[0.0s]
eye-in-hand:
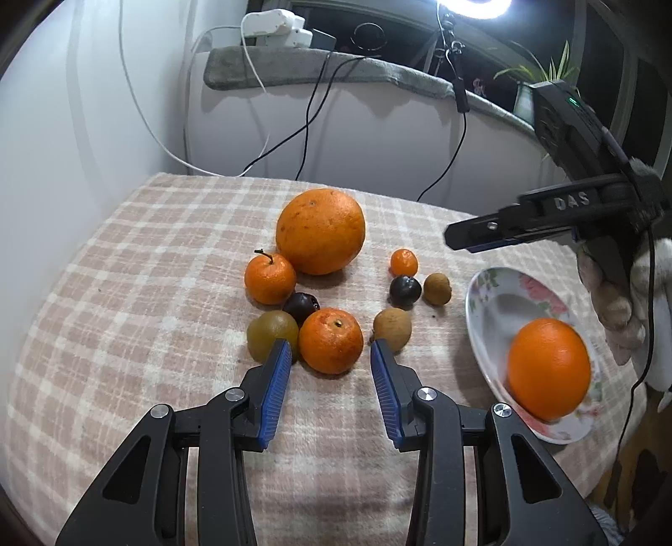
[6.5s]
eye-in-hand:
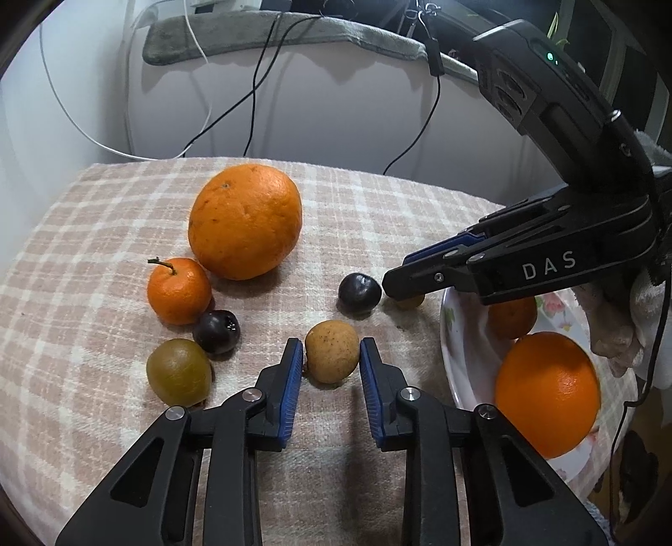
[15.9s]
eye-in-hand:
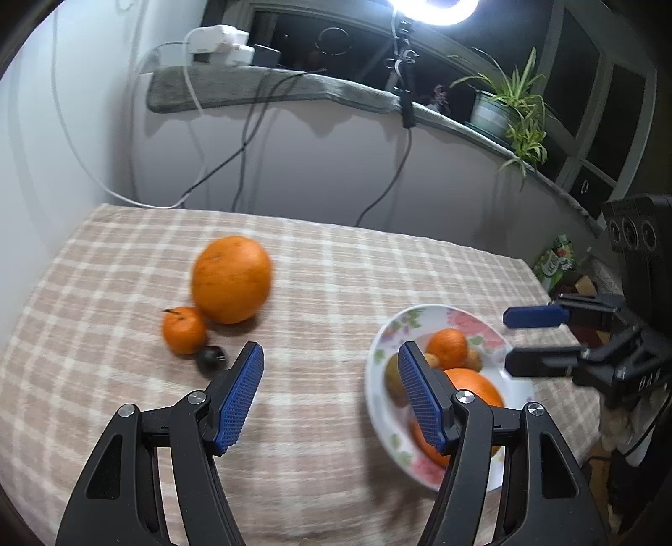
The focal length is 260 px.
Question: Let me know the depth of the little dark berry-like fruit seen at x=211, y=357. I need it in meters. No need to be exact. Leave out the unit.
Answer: 0.16

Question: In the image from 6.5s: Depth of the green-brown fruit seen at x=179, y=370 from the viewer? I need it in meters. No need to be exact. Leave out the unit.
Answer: 0.09

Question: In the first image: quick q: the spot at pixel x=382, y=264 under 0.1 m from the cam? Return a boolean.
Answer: False

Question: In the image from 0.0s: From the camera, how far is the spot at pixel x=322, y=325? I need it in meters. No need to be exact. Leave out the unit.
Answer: 0.14

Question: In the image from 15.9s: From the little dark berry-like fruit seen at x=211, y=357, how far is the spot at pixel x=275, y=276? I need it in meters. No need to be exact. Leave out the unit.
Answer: 0.11

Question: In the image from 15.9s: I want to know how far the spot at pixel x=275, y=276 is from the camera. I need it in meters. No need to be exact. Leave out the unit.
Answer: 0.26

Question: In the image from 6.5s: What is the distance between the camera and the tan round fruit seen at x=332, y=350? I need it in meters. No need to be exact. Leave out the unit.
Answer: 0.11

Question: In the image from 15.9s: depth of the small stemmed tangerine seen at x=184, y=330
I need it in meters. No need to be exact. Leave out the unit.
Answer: 0.16

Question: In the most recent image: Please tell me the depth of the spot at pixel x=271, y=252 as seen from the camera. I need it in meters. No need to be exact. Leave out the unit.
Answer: 0.28

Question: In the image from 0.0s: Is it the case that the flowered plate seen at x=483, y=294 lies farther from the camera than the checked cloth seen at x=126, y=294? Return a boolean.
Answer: True

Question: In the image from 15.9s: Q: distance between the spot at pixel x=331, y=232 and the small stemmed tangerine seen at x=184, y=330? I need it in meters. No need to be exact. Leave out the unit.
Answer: 0.23

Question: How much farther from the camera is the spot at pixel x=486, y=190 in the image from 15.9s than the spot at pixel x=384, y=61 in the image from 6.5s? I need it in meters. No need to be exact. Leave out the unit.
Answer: 0.22

